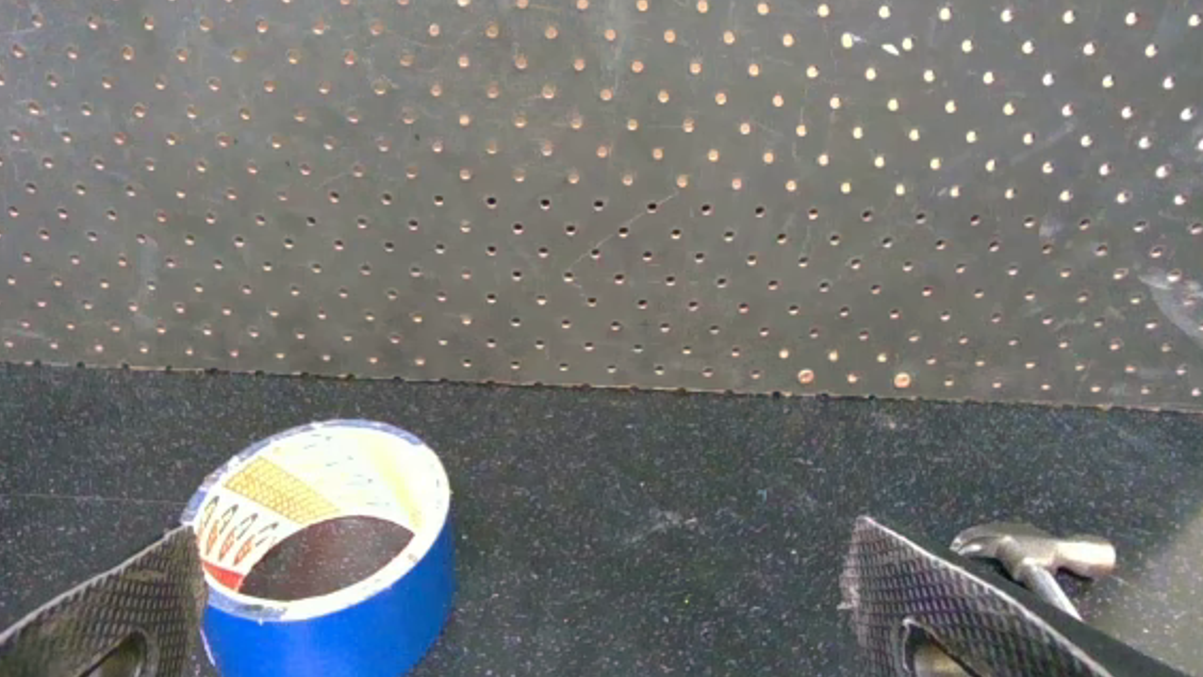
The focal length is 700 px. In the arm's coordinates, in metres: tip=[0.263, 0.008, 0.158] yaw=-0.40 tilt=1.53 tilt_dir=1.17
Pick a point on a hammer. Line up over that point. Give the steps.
Hammer: at (1031, 552)
Going straight down, the gripper lands: below the image
Error right in the image ≈ 0.195 m
Error up in the image ≈ 0.116 m
Image right, in the arm's axes = (cos(yaw), sin(yaw)) = (cos(-0.40), sin(-0.40)) = (0.921, -0.389)
Image up, in the arm's axes = (-sin(yaw), cos(yaw)) = (0.389, 0.921)
Move = error right × image right + error up × image up = 0.195 × (0.921, -0.389) + 0.116 × (0.389, 0.921) = (0.225, 0.031) m
Goal = tip + move = (0.263, 0.008) + (0.225, 0.031) = (0.488, 0.039) m
Length of the move = √(0.225² + 0.031²) = 0.227 m
Already lined up (within 0.02 m)? 0.227 ≥ 0.02, so no
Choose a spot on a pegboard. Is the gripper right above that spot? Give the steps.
Pegboard: at (724, 160)
Going straight down, the gripper lands: below the image
Error right in the image ≈ 0.087 m
Error up in the image ≈ 0.242 m
Image right, in the arm's axes = (cos(yaw), sin(yaw)) = (cos(-0.40), sin(-0.40)) = (0.921, -0.389)
Image up, in the arm's axes = (-sin(yaw), cos(yaw)) = (0.389, 0.921)
Move = error right × image right + error up × image up = 0.087 × (0.921, -0.389) + 0.242 × (0.389, 0.921) = (0.174, 0.189) m
Goal = tip + move = (0.263, 0.008) + (0.174, 0.189) = (0.437, 0.197) m
Length of the move = √(0.174² + 0.189²) = 0.257 m
Lined up (within 0.02 m)? 0.257 ≥ 0.02, so no
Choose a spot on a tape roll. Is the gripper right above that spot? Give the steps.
Tape roll: at (326, 607)
Going straight down, the gripper lands: below the image
Error right in the image ≈ -0.058 m
Error up in the image ≈ 0.063 m
Image right, in the arm's axes = (cos(yaw), sin(yaw)) = (cos(-0.40), sin(-0.40)) = (0.921, -0.389)
Image up, in the arm's axes = (-sin(yaw), cos(yaw)) = (0.389, 0.921)
Move = error right × image right + error up × image up = -0.058 × (0.921, -0.389) + 0.063 × (0.389, 0.921) = (-0.029, 0.081) m
Goal = tip + move = (0.263, 0.008) + (-0.029, 0.081) = (0.234, 0.089) m
Length of the move = √((-0.029)² + 0.081²) = 0.086 m
Lined up (within 0.02 m)? 0.086 ≥ 0.02, so no
